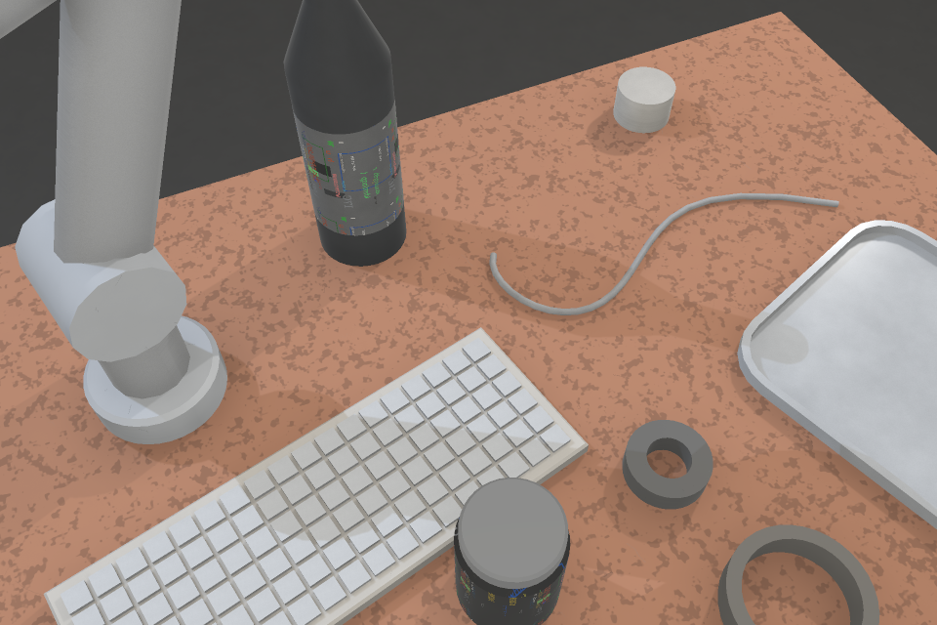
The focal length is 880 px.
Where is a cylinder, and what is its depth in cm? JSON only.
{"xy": [643, 100], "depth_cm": 82.5}
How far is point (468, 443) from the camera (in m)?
0.634
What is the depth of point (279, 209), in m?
0.792
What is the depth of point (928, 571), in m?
0.595
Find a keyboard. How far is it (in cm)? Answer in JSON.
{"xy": [335, 505], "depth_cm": 60.6}
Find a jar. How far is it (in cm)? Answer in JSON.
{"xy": [510, 553], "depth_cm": 50.0}
